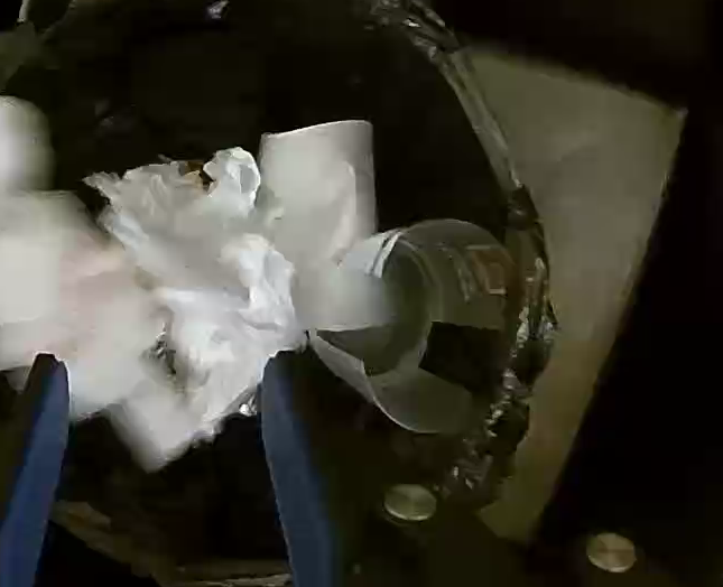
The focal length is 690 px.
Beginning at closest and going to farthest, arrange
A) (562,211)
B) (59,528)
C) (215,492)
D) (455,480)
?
(455,480), (59,528), (215,492), (562,211)

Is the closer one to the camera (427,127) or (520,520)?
(427,127)

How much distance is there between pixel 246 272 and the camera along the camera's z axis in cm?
26.1

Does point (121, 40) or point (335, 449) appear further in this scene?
point (121, 40)

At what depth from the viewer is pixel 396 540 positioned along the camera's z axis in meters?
0.081

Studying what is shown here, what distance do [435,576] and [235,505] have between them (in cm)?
22.1

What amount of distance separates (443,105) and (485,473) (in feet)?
0.392

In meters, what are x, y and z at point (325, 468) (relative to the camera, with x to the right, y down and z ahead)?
(-0.004, 0.024, 0.093)

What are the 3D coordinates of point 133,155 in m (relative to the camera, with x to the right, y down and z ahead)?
(-0.101, -0.062, 0.291)

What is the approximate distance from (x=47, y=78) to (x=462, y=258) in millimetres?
184

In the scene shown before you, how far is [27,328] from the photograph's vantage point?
0.251 metres

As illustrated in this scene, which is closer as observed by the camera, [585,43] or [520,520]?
[585,43]

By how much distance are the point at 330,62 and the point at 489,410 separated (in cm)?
14.0

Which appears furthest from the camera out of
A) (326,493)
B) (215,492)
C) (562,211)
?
(562,211)

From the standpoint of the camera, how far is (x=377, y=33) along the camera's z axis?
0.730 ft

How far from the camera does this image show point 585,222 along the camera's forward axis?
1.094 ft

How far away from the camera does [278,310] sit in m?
0.257

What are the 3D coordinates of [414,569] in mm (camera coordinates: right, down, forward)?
(8, 32, 77)

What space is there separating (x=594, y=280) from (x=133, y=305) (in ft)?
0.726

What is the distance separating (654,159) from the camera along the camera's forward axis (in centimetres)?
32.0

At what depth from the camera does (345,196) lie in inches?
11.41

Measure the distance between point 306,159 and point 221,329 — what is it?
0.273 ft

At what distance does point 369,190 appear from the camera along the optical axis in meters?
0.292
